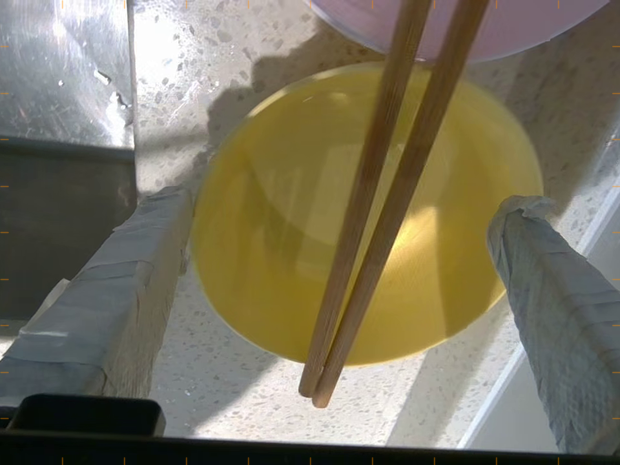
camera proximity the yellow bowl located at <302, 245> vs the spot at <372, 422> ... the yellow bowl located at <302, 245>
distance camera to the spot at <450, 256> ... 0.172 meters
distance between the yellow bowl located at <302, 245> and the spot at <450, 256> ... 0.063 meters
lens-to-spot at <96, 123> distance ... 0.362 meters
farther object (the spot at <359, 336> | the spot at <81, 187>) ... the spot at <81, 187>
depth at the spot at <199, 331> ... 0.222 meters
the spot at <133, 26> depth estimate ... 0.143 meters
